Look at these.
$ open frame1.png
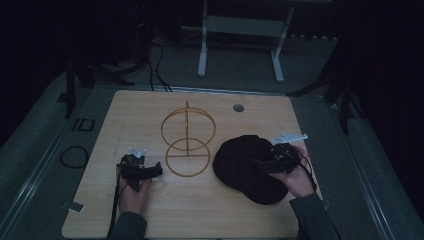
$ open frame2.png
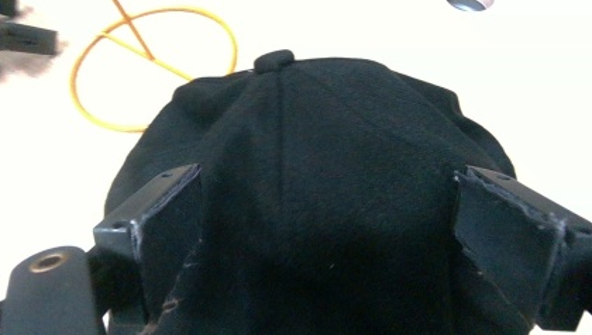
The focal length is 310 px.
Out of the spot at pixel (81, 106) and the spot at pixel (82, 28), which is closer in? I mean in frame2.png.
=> The spot at pixel (81, 106) and the spot at pixel (82, 28) differ in depth, and the closer of them is the spot at pixel (81, 106).
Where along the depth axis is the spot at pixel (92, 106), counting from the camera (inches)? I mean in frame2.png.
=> The distance from the camera to the spot at pixel (92, 106) is 11in.
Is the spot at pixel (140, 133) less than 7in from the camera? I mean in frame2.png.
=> No.
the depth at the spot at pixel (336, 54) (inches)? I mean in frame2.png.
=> From where the picture was taken, the spot at pixel (336, 54) is about 12in away.
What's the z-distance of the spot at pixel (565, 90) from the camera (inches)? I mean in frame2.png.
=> The spot at pixel (565, 90) lies at roughly 10in from the camera.
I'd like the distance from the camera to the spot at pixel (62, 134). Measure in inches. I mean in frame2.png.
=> The z-distance from the camera to the spot at pixel (62, 134) is 11in.
